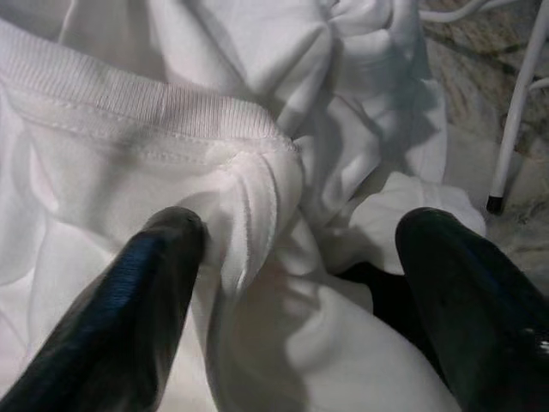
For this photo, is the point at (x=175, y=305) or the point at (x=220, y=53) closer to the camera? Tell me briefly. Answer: That's the point at (x=175, y=305).
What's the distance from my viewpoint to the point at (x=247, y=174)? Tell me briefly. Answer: The depth is 10.1 cm.
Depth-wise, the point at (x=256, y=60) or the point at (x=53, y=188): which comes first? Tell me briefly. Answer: It looks like the point at (x=53, y=188) is nearer.
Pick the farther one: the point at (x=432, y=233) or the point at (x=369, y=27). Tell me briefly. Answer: That would be the point at (x=369, y=27).
